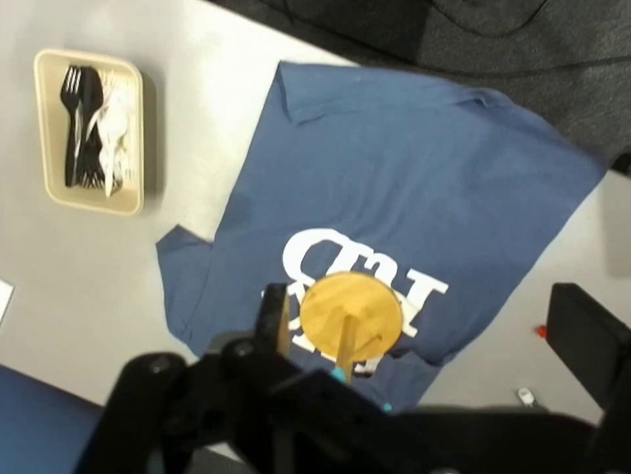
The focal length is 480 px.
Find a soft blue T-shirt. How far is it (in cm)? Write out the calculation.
Pixel: (413, 185)
Edges: (248, 153), (491, 320)
Apparent span = √((491 - 248)² + (320 - 153)²) = 295 px
True span ≈ 44.3 cm
Depth = focal length · true span / apparent span = 480 · 44.3 / 295 = 72.1 cm
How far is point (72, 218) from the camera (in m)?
0.786
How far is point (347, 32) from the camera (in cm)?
137.7
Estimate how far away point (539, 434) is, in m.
0.090
